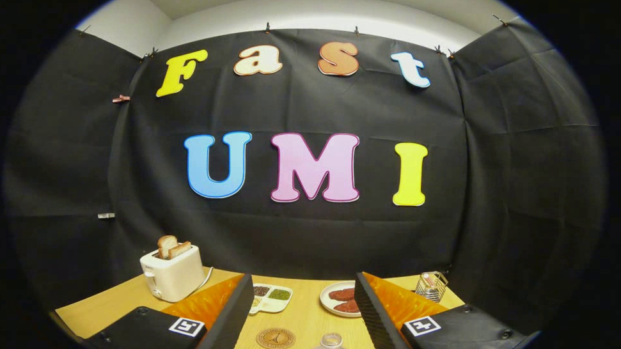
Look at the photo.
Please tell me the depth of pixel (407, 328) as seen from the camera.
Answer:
5.7 centimeters.
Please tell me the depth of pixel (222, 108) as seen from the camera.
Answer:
82.9 centimeters.
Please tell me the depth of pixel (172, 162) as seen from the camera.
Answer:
80.4 centimeters.
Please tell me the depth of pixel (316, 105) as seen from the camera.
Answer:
83.3 centimeters.
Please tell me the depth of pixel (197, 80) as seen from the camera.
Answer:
84.5 centimeters.
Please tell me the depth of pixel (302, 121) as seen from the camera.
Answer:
82.5 centimeters.
